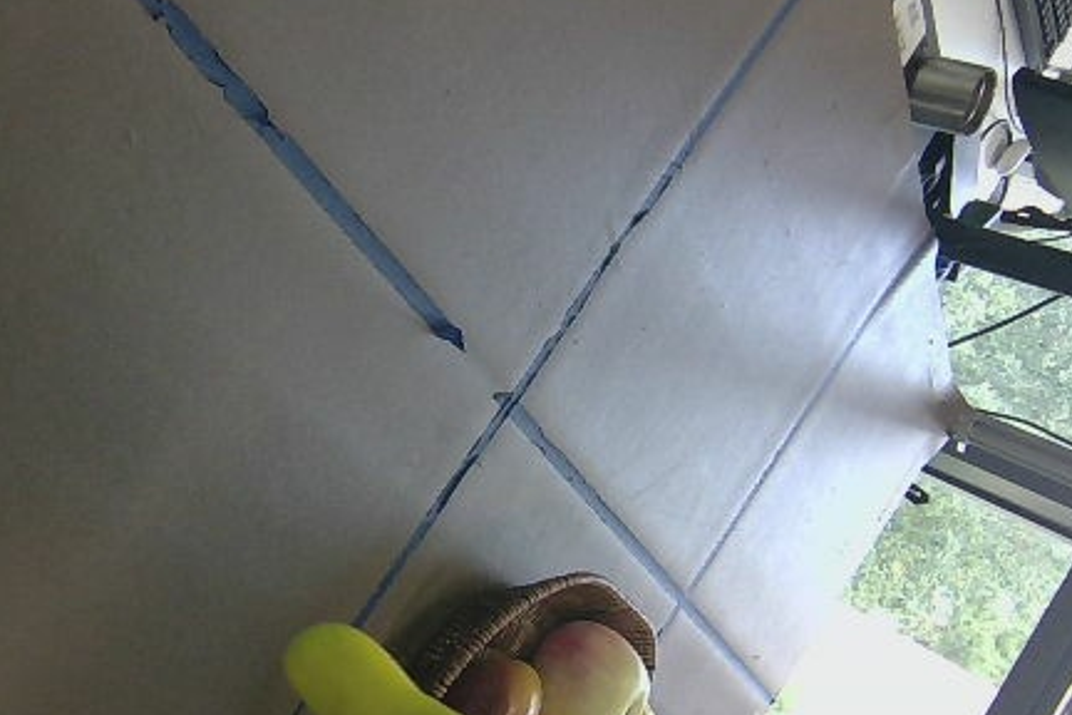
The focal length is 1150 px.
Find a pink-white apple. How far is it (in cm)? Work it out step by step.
Position in the image: (591, 666)
Edges: (545, 697), (645, 668)
Apparent size = sqrt((645 - 545)^2 + (697 - 668)^2) = 104 px
Real size ≈ 7.3 cm
Depth = focal length * real size / apparent size = 1150 * 7.3 / 104 = 80.7 cm
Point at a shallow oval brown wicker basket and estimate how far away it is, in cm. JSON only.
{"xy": [512, 616], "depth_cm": 67.3}
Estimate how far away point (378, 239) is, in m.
0.532
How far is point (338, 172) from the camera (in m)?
0.498
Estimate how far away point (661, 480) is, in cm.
84.9
